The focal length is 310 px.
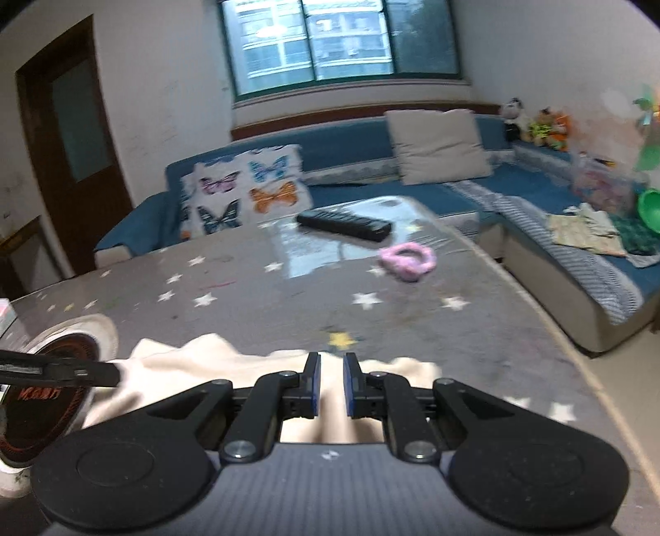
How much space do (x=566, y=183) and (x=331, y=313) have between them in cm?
172.3

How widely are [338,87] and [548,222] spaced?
1813 millimetres

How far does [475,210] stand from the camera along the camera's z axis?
49.19 inches

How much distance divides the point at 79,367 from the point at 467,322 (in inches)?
12.06

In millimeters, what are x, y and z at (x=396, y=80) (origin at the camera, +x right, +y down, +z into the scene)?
(550, -1683, 2065)

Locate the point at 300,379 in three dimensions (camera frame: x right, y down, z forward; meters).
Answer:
(-0.010, 0.032, 0.100)

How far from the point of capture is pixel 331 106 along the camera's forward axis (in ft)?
6.748

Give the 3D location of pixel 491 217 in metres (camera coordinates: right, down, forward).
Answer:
(0.735, -0.310, 1.231)

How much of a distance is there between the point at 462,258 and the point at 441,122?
1.632 metres

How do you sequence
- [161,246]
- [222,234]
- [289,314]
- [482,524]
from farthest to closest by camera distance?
[161,246] → [222,234] → [289,314] → [482,524]

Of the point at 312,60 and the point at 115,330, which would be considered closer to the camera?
the point at 115,330

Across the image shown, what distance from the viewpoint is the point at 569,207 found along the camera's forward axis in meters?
1.063

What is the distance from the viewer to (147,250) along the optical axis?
1.246 metres

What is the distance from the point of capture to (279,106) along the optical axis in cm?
199.8

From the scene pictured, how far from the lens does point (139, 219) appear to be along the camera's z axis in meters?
1.285

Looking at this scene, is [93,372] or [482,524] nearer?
[482,524]

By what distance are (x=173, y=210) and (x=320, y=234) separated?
57.69 inches

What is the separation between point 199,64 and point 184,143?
1.763 feet

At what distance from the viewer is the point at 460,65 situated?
2.094 meters

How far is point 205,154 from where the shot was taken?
5.189ft

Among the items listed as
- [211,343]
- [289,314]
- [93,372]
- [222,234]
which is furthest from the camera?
[222,234]

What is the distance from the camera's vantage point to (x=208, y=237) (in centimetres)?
51.5

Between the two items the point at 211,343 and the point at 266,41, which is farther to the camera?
the point at 266,41
